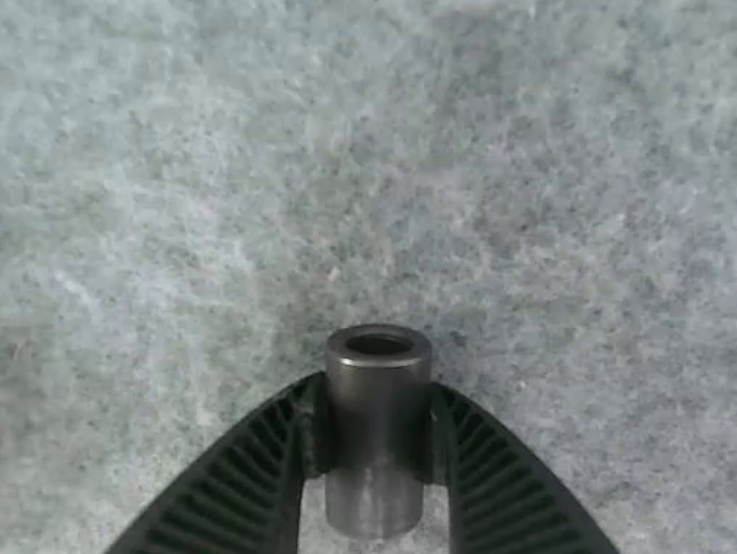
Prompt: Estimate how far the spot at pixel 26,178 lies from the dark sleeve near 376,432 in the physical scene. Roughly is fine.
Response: 8 cm

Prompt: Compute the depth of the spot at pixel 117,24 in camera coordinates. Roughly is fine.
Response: 12 cm

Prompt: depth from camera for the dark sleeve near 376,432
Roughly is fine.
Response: 11 cm

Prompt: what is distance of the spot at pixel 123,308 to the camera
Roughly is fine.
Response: 13 cm

